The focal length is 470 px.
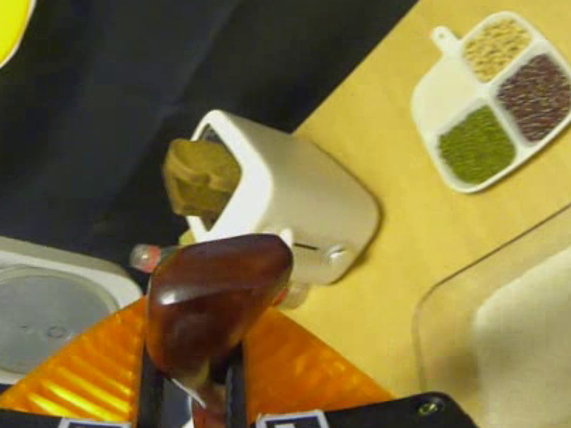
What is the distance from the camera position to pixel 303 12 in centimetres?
55.1

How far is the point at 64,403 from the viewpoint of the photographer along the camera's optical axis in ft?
0.282

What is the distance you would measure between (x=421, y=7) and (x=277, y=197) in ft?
1.160

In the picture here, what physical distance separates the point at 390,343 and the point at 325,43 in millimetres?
451

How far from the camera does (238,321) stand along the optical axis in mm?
98

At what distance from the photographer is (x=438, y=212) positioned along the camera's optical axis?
0.448 metres

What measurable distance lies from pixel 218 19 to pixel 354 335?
1.546ft

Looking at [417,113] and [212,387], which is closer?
[212,387]

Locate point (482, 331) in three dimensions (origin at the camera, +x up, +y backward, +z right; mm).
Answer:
(-125, -361, 174)

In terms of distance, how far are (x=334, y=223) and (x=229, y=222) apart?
0.100 m

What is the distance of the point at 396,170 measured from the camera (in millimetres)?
506

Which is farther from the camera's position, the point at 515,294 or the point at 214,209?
the point at 214,209

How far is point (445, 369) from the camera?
378 millimetres

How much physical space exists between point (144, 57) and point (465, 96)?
16.35 inches

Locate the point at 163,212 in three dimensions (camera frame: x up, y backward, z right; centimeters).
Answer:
(-0.1, -82.4, -22.4)

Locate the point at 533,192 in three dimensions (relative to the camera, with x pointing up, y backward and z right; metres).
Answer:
(0.006, -0.365, 0.224)

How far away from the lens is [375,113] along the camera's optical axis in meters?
0.557

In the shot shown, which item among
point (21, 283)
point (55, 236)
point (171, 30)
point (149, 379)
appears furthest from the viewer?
point (55, 236)

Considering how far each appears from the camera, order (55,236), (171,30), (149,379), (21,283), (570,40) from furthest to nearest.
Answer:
(55,236)
(171,30)
(21,283)
(570,40)
(149,379)

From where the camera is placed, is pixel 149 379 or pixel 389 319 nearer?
pixel 149 379

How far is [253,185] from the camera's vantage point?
0.421 m

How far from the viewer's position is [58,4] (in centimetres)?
46.1

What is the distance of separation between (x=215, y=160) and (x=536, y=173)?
1.050ft
